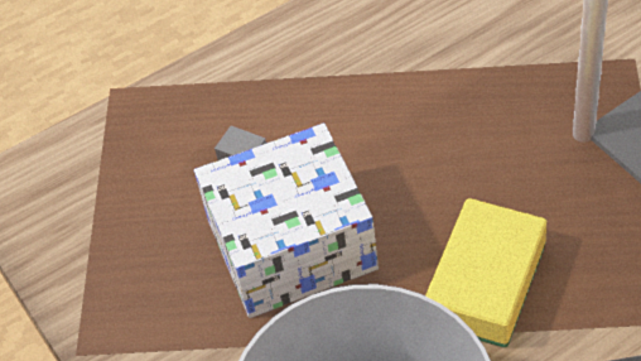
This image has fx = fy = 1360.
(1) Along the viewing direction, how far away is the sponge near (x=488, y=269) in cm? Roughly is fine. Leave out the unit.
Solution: 115
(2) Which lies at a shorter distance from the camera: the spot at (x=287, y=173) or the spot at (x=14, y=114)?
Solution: spot at (x=287, y=173)
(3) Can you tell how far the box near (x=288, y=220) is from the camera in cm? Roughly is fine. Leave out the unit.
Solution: 115
